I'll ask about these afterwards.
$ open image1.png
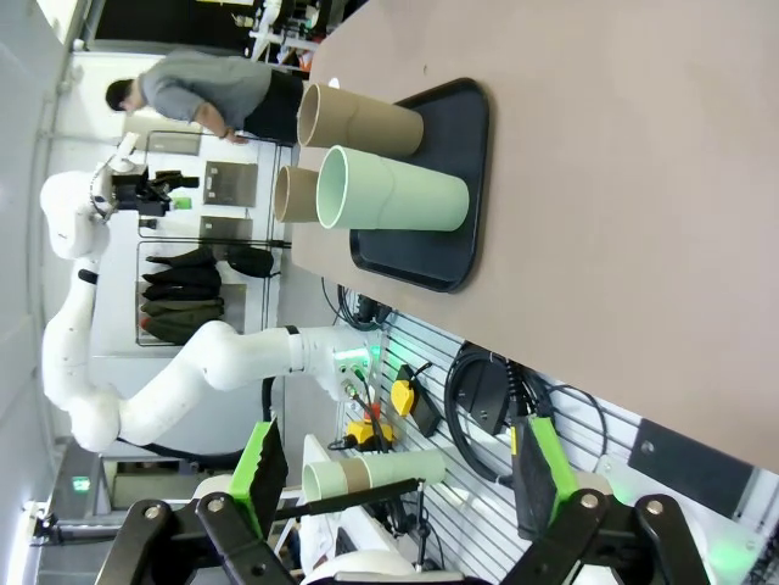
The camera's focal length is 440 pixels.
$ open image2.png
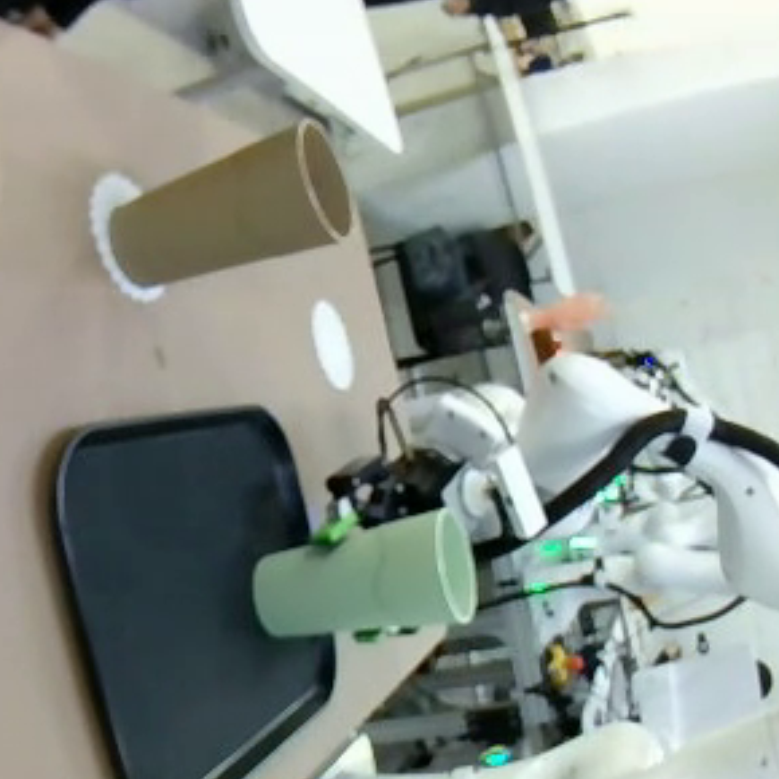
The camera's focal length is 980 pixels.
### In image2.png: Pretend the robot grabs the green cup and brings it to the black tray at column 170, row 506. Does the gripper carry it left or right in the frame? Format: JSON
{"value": "left"}

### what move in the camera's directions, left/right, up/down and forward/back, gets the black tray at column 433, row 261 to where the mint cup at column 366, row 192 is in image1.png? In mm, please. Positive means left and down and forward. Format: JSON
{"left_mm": 79, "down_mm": -55, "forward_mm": -138}

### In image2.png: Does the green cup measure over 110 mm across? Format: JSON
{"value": false}

